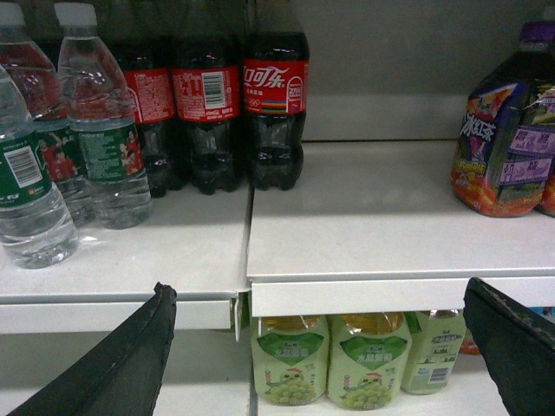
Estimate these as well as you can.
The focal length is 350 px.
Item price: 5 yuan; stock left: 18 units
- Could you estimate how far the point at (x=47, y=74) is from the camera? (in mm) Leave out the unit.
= 324
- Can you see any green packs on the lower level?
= Yes, there are green packs on the lower level.
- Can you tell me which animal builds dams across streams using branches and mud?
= Beavers build dams across streams using branches and mud.
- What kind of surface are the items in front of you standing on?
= White store shelves
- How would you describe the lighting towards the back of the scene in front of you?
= It is fairly dim and shadowy towards the back.
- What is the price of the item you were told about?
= The item's price is 5 yuan.
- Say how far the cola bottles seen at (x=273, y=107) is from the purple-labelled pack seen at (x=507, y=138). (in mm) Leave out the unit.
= 247
